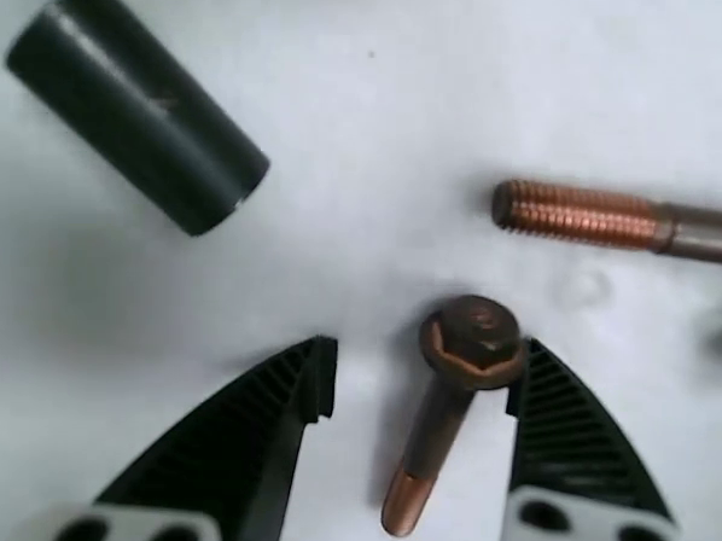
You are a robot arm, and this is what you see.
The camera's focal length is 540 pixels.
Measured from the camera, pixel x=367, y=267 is 11.4 centimeters away.
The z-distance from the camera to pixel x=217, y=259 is 11.0 centimeters.
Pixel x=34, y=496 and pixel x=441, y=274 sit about 11.8 centimeters from each other.
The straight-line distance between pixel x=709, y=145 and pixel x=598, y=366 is 5.6 centimeters.
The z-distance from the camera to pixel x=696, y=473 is 15.6 centimeters.
